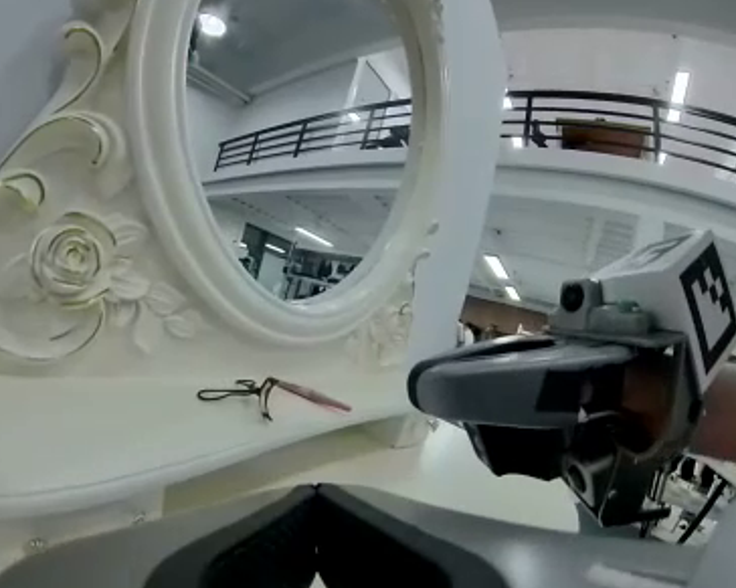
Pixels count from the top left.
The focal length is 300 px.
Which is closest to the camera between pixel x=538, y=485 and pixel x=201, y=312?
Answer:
pixel x=201, y=312
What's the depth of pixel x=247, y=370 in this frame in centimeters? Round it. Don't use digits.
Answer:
thirty-two centimetres
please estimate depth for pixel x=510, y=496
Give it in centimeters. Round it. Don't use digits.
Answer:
forty centimetres
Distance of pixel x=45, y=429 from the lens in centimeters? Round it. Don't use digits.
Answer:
ten centimetres
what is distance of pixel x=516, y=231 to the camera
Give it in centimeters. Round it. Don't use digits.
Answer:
four hundred five centimetres
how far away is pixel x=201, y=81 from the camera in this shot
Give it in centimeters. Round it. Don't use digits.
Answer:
four hundred twenty centimetres
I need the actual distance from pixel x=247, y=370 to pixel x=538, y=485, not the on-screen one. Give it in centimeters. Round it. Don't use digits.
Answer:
fifty-four centimetres
